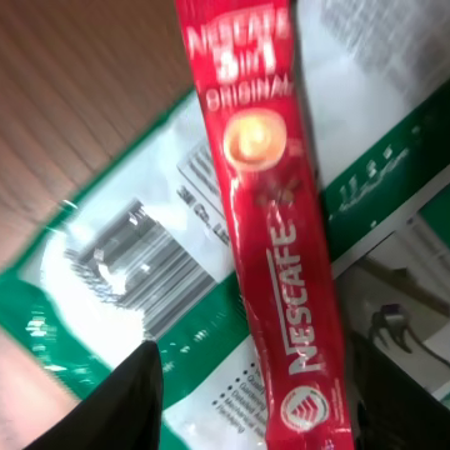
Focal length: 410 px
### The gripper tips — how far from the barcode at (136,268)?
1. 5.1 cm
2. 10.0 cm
1

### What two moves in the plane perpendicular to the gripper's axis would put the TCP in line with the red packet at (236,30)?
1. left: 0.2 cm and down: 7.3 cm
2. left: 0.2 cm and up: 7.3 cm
2

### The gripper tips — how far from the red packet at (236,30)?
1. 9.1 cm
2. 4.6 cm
1

